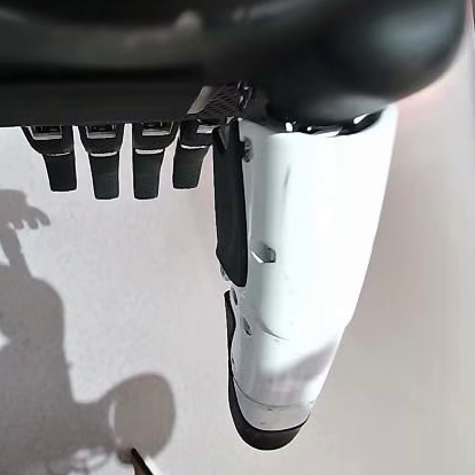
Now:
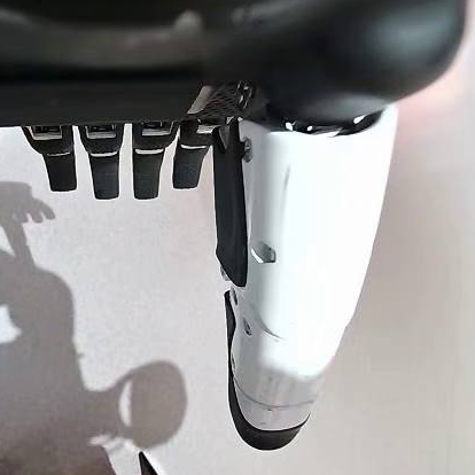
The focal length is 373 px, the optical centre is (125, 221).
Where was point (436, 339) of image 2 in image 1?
[428, 330]
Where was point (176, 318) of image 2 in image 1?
[167, 314]
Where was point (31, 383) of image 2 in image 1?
[21, 383]
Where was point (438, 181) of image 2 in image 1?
[427, 174]
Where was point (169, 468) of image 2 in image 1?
[163, 465]
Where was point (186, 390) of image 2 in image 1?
[179, 386]
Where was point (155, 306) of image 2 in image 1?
[146, 303]
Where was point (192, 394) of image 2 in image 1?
[184, 390]
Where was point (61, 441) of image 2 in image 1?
[53, 440]
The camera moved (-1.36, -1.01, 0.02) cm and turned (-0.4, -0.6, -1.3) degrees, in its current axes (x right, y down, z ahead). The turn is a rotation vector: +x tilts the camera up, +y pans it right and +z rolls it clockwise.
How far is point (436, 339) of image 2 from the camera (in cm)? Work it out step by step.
Match in image 1: (428, 330)
Lens distortion: small
Without the rotation = (428, 330) rotated by (0.4, 0.6, 1.3) degrees = (431, 335)
Disparity in x = 431 - 436 = -5 px, too small to triangulate
Depth by eye ≈ 111.8 cm
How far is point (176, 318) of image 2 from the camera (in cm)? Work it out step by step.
Match in image 1: (167, 314)
Lens distortion: small
Without the rotation = (167, 314) rotated by (0.4, 0.6, 1.3) degrees = (169, 312)
Disparity in x = 169 - 176 = -7 px, too small to triangulate
Depth by eye ≈ 73.4 cm
